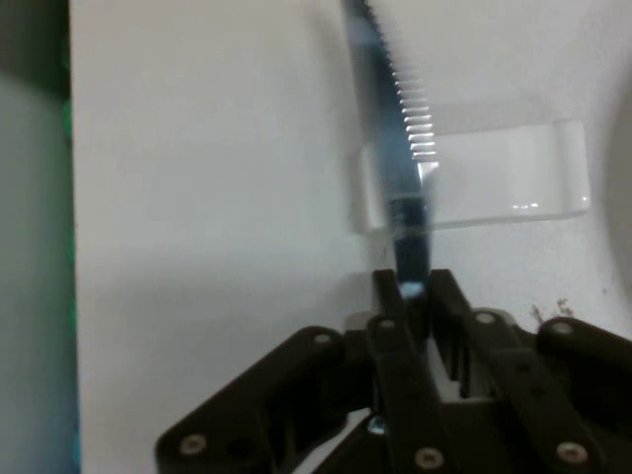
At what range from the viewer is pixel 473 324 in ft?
0.486

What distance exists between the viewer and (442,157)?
203 millimetres

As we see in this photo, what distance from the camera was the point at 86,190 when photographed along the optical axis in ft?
0.799

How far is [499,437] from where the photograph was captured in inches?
4.18

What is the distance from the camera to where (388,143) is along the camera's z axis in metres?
0.182

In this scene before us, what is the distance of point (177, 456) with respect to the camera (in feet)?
0.336

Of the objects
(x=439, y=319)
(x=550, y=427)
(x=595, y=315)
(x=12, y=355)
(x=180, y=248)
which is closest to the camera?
(x=550, y=427)

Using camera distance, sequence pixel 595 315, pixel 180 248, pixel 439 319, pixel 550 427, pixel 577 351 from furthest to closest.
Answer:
pixel 180 248
pixel 595 315
pixel 439 319
pixel 577 351
pixel 550 427

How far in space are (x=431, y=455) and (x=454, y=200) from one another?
12.2 cm

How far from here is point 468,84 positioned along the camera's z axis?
0.220 meters

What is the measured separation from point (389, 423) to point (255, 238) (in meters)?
0.136

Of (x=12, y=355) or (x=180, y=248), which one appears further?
(x=12, y=355)

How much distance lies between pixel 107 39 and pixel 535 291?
194 mm

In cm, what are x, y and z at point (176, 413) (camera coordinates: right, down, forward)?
(-5.4, 6.8, 22.9)

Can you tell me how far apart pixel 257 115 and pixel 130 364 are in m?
0.109

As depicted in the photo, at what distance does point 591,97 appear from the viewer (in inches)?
8.39

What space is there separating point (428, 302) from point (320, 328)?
5.0 centimetres

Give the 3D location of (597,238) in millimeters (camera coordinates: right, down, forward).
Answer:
(97, 1, 209)

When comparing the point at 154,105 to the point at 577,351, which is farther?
the point at 154,105

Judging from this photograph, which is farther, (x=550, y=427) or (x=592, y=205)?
(x=592, y=205)

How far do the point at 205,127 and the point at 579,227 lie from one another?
0.470 feet

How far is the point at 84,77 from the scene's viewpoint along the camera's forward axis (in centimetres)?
24.8

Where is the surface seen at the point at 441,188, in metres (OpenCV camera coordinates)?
(0.042, -0.016, 0.203)
